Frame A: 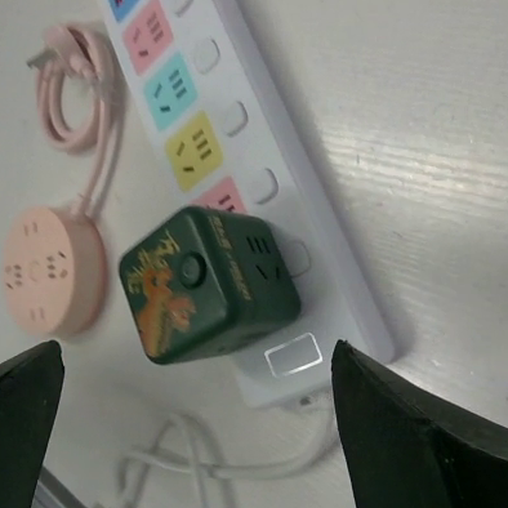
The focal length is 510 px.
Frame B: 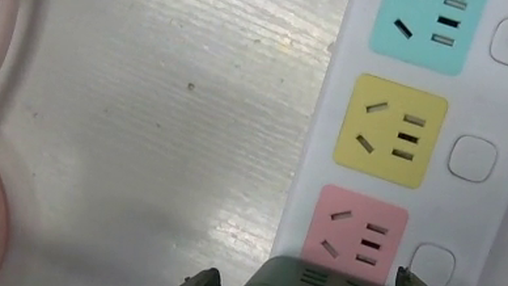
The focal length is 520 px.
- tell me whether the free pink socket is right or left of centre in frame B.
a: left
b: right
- b
